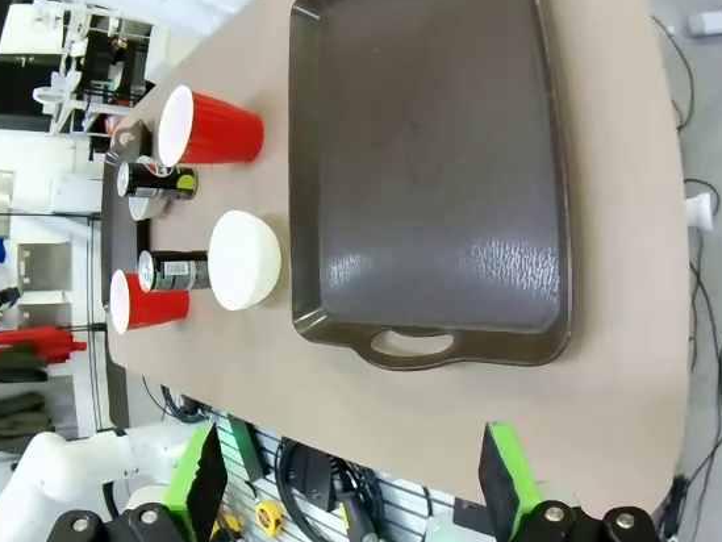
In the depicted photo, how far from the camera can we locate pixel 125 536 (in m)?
0.09

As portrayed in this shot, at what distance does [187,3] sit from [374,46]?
35.3 centimetres

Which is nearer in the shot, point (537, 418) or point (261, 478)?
point (537, 418)

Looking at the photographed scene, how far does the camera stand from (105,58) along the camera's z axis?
2.50 metres

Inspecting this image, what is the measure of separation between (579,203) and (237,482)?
0.87 m

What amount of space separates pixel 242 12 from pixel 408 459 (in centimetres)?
63.0

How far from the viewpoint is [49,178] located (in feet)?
11.24

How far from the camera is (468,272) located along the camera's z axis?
1.188 feet

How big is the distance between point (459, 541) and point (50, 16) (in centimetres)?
310.5

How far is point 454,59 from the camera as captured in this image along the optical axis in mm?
367

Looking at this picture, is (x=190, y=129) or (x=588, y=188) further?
(x=190, y=129)

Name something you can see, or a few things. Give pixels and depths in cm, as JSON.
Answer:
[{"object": "bowl", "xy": [245, 259], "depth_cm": 50.0}]

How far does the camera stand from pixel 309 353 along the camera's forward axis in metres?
0.50

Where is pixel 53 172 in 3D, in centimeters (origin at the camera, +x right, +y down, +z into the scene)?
(-262.3, -88.2, 344.7)

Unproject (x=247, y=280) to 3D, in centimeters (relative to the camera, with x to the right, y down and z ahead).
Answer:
(-12.0, 1.0, 49.8)

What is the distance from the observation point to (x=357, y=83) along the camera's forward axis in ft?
1.47

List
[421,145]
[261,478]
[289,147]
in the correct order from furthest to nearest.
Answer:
[261,478] → [289,147] → [421,145]

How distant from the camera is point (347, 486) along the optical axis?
63.5cm
